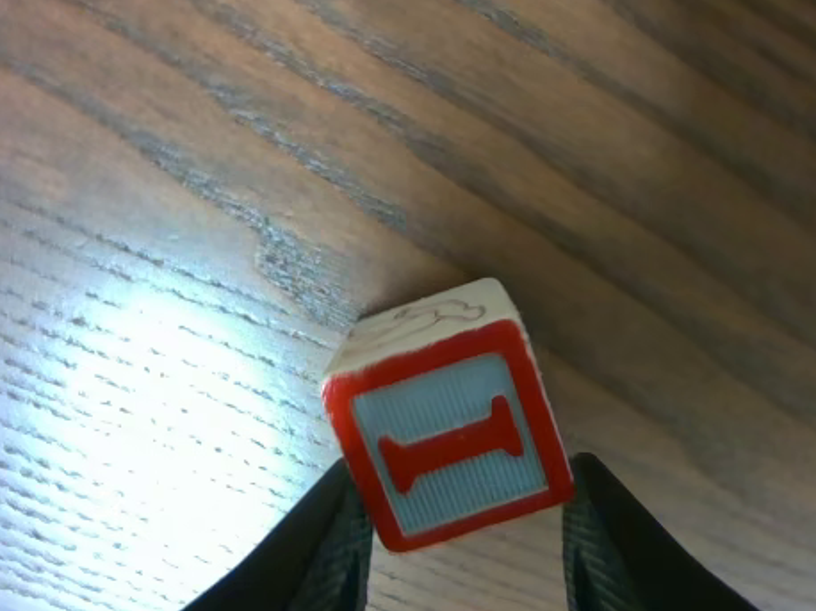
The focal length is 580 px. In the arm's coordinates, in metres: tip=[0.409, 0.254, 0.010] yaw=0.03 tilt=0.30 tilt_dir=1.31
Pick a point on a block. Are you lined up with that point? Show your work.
Block: pixel (437, 407)
Going straight down, the gripper lands at: (456, 501)
Gap right in the image ≈ -0.004 m
Gap up in the image ≈ 0.020 m
Image right, in the arm's axes = (cos(yaw), sin(yaw)) = (cos(0.03), sin(0.03)) = (1.000, 0.030)
Image up, in the arm's axes = (-sin(yaw), cos(yaw)) = (-0.030, 1.000)
Move = gap right · image right + gap up · image up = -0.004 · (1.000, 0.030) + 0.020 · (-0.030, 1.000) = (-0.005, 0.020) m
New position = tip + move = (0.409, 0.254) + (-0.005, 0.020) = (0.404, 0.274) m
Length of the move = √((-0.005)² + 0.020²) = 0.021 m
Lined up (within 0.02 m)? 0.021 ≥ 0.02, so no
